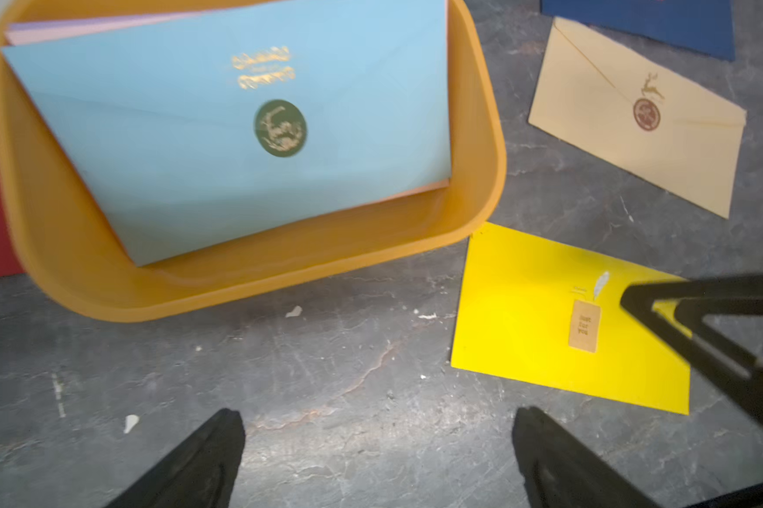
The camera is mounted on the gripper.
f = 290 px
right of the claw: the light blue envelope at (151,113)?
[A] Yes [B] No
[B]
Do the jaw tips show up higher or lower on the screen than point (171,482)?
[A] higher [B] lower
[A]
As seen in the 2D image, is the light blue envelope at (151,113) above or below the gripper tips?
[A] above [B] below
[A]
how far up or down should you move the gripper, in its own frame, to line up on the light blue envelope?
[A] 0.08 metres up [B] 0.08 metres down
[A]
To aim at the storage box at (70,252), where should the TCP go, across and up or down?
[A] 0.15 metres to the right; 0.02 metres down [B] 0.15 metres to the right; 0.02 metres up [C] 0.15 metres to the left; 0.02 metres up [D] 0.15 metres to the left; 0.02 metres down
[C]
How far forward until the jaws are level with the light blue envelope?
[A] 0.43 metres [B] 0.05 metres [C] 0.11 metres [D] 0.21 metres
[C]
